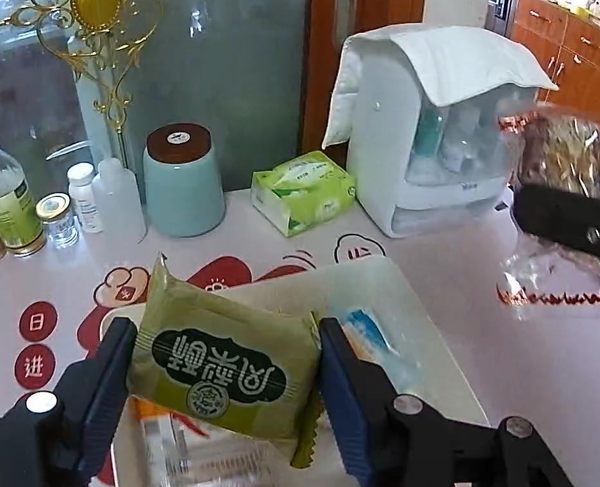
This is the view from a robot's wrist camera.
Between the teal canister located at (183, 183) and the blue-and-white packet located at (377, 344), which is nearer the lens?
blue-and-white packet
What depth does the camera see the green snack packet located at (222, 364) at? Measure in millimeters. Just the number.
104
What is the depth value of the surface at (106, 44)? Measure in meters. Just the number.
0.430
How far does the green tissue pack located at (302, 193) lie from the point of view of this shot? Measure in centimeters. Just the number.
55.0
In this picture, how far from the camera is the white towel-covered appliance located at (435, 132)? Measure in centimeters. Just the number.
49.6
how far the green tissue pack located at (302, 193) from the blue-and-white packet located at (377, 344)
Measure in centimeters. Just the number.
23.8
